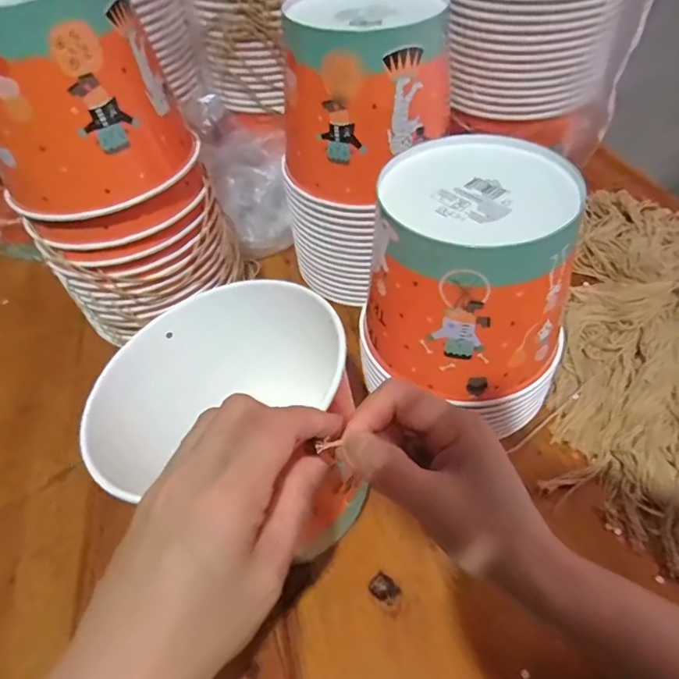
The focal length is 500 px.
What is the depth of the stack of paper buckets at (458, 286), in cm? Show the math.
Edges: (498, 137), (498, 437)
Actual span ≈ 23.1 cm
Span in the image = 437 − 137 = 300 px
Depth = focal length × actual span / span in the image = 500 × 23.1 / 300 = 38.5 cm
